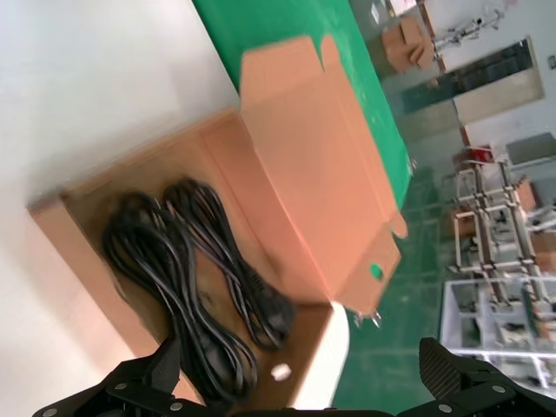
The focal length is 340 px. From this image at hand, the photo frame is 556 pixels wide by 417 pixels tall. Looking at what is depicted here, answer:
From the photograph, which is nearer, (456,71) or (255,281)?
(255,281)

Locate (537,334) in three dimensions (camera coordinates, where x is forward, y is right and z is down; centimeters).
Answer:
(341.7, 261.8, 127.1)

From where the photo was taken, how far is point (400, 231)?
0.527 meters

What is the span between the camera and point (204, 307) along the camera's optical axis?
28.5cm

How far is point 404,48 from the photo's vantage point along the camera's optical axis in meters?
3.827

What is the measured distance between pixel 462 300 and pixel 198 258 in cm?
452.0

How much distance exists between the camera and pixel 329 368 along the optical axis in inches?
17.60

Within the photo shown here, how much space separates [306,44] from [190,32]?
137mm

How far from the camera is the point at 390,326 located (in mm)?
2860

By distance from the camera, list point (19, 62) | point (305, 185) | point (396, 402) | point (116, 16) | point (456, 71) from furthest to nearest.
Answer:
1. point (456, 71)
2. point (396, 402)
3. point (305, 185)
4. point (116, 16)
5. point (19, 62)

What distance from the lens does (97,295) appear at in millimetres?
226

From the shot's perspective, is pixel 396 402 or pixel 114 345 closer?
pixel 114 345

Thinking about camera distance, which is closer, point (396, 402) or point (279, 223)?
point (279, 223)

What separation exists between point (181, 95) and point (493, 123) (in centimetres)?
698.1

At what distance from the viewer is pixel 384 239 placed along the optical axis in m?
0.488

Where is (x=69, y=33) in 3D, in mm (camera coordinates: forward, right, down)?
(264, -165, -139)

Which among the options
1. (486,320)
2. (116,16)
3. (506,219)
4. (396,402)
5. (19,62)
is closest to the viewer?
(19,62)

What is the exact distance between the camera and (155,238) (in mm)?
241

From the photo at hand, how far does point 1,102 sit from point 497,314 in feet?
14.913

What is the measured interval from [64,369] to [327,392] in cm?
32.8

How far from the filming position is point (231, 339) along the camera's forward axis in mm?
290

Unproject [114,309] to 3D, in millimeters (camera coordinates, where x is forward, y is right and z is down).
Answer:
(221, -108, 65)

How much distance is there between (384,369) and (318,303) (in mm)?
2602
